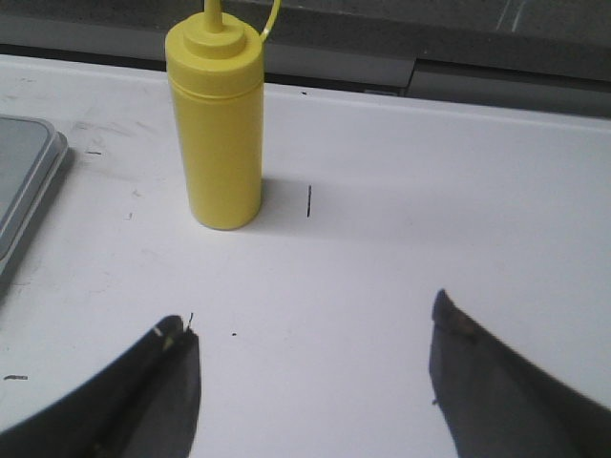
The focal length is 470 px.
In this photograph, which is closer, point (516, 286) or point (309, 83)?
point (516, 286)

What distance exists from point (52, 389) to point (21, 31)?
385 mm

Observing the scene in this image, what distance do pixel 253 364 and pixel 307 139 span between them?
23.8cm

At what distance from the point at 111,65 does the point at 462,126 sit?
1.294 feet

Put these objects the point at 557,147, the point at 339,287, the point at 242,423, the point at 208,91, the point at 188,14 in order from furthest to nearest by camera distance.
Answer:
the point at 557,147
the point at 188,14
the point at 339,287
the point at 242,423
the point at 208,91

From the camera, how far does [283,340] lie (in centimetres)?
35.1

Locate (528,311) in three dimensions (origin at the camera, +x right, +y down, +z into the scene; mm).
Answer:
(183, 76, 384)

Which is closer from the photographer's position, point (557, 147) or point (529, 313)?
point (529, 313)

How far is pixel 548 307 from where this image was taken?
388mm

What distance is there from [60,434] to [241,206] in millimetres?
320

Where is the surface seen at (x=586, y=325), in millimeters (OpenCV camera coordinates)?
(227, 86, 380)

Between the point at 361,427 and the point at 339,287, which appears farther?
the point at 339,287

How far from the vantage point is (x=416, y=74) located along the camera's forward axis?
520 mm

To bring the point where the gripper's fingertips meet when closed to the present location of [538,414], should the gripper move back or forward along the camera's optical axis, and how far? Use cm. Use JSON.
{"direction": "back", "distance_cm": 4.8}

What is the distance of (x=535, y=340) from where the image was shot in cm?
36.8

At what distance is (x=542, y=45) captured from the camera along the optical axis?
466 mm

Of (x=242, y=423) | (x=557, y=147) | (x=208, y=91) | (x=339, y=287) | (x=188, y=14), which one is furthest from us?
(x=557, y=147)

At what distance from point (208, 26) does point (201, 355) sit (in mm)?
221

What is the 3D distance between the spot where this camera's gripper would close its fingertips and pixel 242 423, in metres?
0.227

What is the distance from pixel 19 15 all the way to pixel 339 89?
340mm

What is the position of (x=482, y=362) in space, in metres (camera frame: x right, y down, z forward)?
(0.032, 0.026, 0.085)

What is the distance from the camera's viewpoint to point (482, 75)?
0.515m

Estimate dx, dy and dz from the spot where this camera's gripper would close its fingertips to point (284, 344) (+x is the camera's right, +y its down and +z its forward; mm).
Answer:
(-17, 62, 232)

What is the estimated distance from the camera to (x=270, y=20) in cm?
32.7

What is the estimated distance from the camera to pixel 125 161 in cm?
44.2

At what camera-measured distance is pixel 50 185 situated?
0.415 m

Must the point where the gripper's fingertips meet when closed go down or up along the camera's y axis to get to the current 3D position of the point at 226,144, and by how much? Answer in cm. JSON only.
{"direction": "up", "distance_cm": 8.2}
